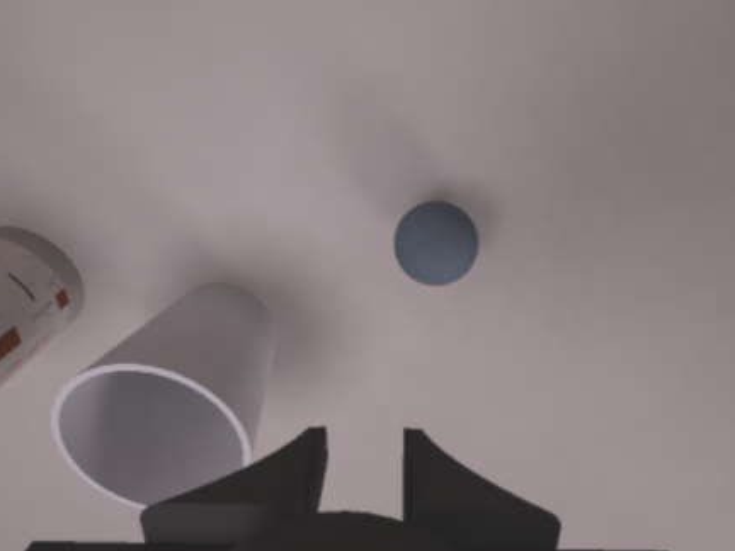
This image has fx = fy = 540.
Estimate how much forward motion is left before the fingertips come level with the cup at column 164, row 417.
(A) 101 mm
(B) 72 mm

A

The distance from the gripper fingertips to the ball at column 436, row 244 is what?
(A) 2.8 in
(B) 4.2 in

B

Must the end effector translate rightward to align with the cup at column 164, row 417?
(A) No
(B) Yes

A

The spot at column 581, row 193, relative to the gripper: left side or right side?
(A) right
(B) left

A

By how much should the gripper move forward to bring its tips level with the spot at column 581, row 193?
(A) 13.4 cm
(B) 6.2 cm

A

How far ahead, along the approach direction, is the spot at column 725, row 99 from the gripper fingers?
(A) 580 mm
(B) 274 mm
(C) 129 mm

C

